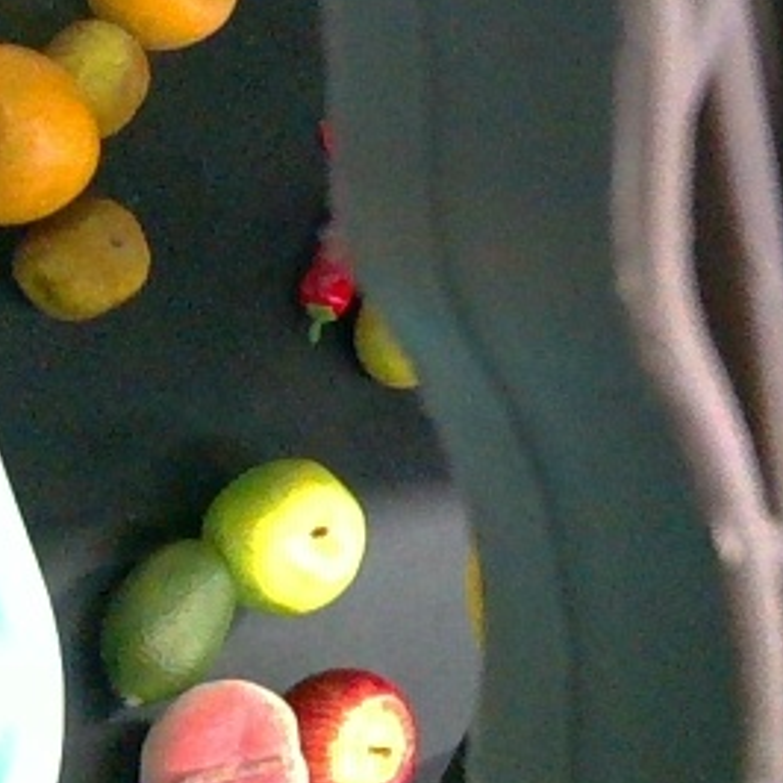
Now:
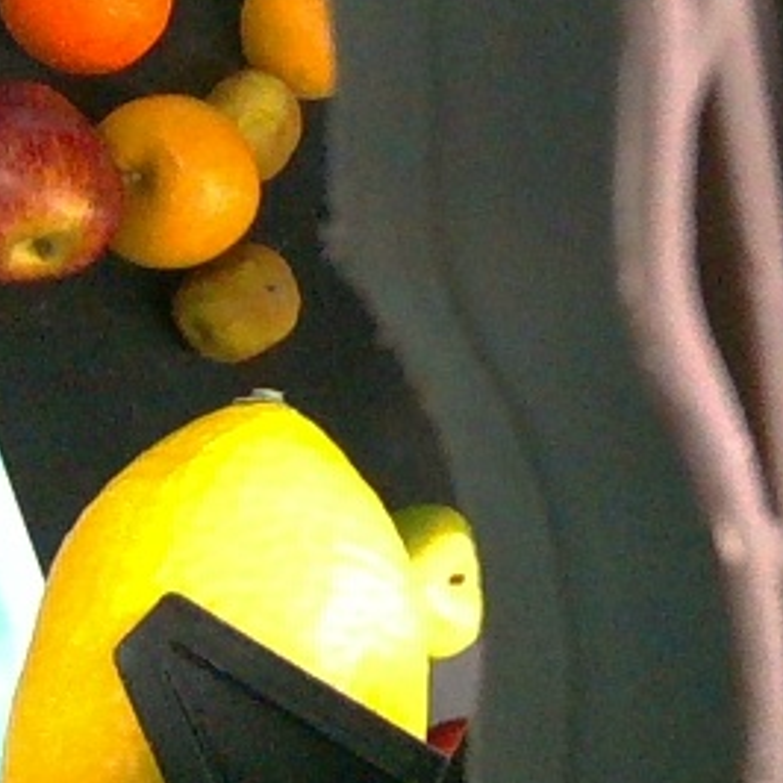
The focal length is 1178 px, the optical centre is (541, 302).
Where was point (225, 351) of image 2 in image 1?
[69, 309]
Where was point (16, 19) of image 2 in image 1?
out of view
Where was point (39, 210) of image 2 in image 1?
out of view
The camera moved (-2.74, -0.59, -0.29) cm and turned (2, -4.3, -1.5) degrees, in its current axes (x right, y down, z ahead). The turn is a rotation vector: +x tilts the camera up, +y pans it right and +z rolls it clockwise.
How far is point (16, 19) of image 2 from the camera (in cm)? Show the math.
In image 1: out of view, so can't triangulate
Depth by eye ≈ 52.2 cm
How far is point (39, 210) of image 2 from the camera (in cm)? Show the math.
In image 1: out of view, so can't triangulate
Depth by eye ≈ 46.2 cm
